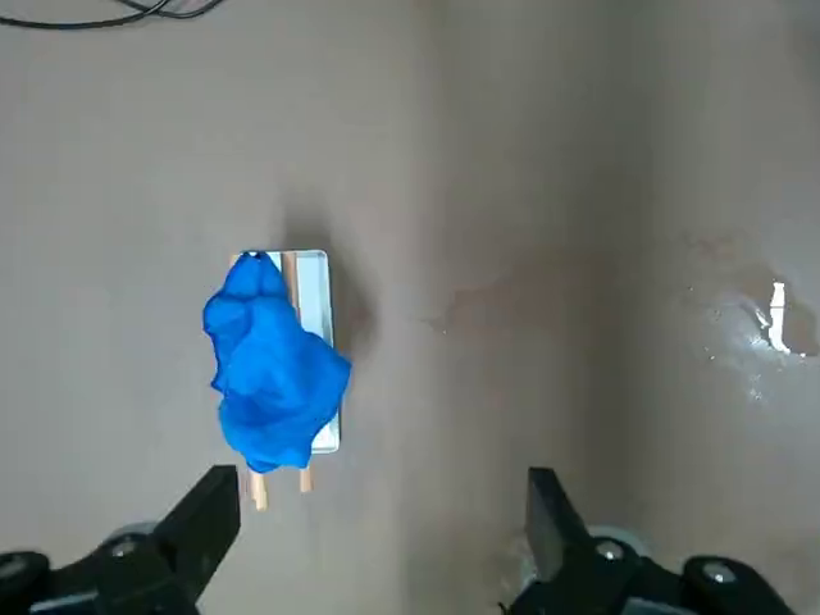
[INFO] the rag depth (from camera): 42.5 centimetres
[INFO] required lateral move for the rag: Left
